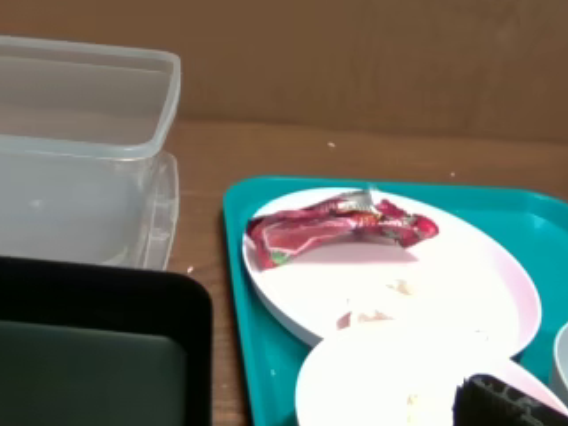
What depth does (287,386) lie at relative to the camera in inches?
12.47

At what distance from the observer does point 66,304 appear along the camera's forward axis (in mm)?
312

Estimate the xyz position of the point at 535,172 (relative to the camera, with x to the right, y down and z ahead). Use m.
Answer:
(0.244, -0.041, 0.618)

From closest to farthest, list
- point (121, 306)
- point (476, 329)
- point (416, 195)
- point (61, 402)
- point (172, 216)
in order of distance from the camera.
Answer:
point (61, 402), point (121, 306), point (476, 329), point (172, 216), point (416, 195)

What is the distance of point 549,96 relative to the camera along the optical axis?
66.0 centimetres

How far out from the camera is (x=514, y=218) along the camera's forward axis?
1.701 feet

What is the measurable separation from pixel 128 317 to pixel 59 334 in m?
0.040

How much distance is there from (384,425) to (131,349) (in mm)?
136

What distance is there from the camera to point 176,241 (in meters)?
0.413

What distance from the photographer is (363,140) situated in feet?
2.031

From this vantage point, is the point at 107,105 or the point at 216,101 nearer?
the point at 107,105

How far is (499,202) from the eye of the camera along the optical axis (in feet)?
1.706

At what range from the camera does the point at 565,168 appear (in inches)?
24.95

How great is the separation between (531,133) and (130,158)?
0.523 metres

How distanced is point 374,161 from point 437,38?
5.59 inches

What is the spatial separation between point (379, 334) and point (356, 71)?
0.367 m

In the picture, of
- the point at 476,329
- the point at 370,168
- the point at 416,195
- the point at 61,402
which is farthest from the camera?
the point at 370,168

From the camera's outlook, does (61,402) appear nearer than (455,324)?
Yes

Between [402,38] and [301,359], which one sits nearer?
[301,359]

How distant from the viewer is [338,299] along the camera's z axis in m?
0.381

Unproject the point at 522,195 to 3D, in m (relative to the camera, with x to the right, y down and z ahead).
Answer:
(0.196, -0.015, 0.521)

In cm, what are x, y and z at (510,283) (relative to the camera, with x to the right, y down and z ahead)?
(14.4, 4.6, 40.6)

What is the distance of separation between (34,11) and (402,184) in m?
0.374
